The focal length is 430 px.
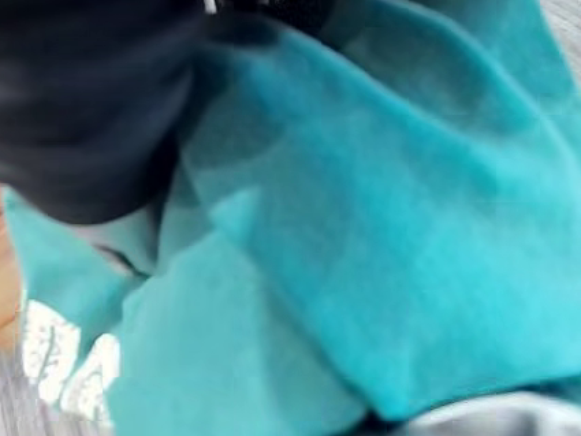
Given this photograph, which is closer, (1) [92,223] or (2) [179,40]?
(2) [179,40]

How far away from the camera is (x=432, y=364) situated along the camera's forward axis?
6.1 centimetres

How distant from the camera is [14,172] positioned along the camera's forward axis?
0.073 meters

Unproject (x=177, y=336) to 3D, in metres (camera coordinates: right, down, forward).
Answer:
(-0.019, 0.020, 0.073)

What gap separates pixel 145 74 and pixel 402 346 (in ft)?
0.180

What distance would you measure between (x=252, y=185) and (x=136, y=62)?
24 mm

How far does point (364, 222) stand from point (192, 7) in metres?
0.042

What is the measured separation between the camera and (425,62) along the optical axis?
7.3 centimetres

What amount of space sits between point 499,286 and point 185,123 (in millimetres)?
57

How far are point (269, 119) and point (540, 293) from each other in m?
0.051

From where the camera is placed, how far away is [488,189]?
2.63 inches

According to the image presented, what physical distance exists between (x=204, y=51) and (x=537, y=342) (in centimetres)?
7.0

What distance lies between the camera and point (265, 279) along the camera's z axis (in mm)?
68

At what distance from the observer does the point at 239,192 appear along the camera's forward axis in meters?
0.069

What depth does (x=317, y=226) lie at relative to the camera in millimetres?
67

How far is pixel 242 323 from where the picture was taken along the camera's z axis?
69 millimetres

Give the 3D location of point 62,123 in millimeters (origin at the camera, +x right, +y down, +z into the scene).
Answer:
(-34, -14, 65)

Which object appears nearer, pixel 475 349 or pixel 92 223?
pixel 475 349

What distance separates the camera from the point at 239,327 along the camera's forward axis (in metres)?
0.069

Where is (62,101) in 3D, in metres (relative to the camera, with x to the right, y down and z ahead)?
(-0.032, -0.016, 0.062)
